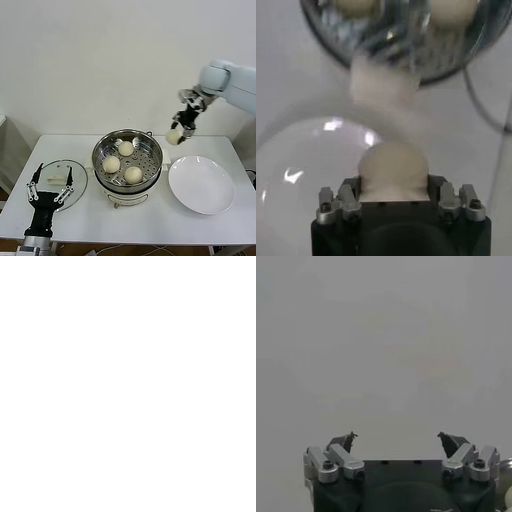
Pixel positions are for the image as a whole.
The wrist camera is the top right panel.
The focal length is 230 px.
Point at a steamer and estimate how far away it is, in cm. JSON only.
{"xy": [408, 34], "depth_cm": 34.4}
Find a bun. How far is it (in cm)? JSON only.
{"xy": [393, 172], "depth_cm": 21.7}
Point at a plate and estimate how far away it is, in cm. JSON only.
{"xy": [297, 187], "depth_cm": 44.0}
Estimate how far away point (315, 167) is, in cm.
44.8
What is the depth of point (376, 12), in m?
0.340
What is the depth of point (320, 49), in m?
0.468
